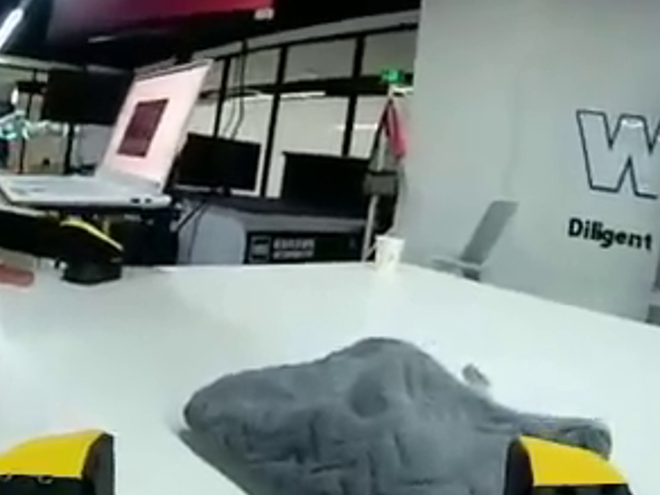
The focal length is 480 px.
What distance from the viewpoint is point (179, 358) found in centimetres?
44.9

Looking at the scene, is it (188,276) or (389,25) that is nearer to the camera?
(188,276)

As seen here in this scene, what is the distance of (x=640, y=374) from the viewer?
1.853ft

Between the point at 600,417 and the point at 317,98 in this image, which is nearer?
the point at 600,417

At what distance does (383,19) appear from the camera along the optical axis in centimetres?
389.1

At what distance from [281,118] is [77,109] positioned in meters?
2.494

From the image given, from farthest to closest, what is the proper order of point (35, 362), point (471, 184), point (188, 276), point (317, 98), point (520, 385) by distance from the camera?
point (317, 98) → point (471, 184) → point (188, 276) → point (520, 385) → point (35, 362)

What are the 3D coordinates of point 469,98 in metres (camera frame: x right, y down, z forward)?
(0.857, -0.897, 2.734)

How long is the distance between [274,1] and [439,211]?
2.381 m

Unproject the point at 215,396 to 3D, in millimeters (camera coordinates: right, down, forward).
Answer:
(-77, 103, 311)

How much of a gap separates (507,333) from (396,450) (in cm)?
55.9

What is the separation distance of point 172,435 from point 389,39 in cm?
412.5

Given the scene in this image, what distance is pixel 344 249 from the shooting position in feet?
9.981

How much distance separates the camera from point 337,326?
0.647 meters

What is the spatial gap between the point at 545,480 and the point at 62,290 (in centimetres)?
64.7

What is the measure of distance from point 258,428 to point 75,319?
323 millimetres

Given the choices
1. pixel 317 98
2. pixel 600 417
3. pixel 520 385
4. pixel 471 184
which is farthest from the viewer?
pixel 317 98

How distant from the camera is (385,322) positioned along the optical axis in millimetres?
707

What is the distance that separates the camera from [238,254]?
7.965ft

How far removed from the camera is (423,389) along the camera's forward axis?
1.044ft

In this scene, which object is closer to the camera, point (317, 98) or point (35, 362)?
point (35, 362)

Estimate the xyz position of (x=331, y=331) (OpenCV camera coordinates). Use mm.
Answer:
(2, 110, 624)

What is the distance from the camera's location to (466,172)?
277.0 cm
